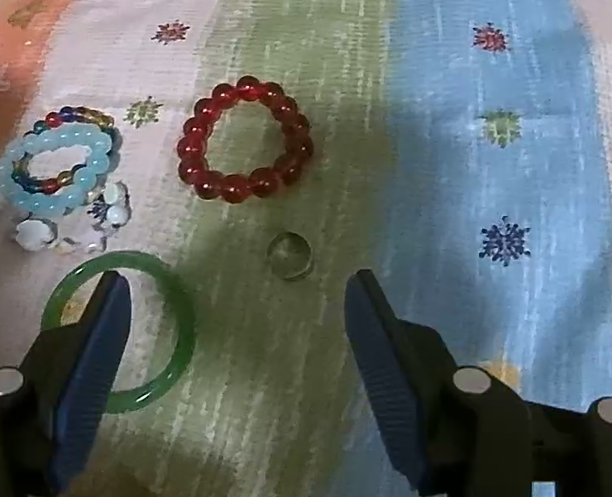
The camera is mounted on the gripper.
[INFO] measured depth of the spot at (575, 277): 20 centimetres
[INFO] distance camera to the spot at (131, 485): 19 centimetres
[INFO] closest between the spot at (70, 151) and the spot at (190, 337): the spot at (190, 337)
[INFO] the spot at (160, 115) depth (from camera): 26 centimetres
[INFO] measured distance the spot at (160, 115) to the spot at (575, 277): 22 centimetres
